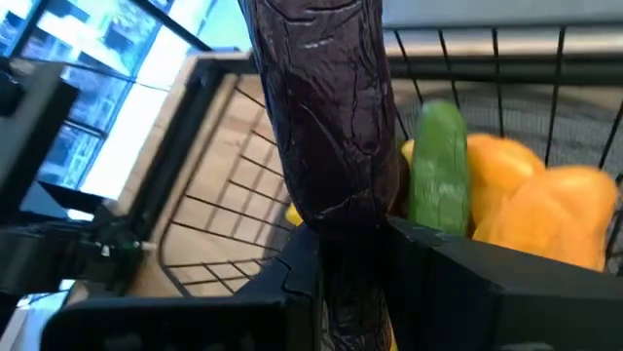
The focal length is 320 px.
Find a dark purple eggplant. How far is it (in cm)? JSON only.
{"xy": [330, 128], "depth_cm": 7.8}
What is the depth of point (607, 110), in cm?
22.3
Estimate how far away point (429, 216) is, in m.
0.188
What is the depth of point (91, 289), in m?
0.502
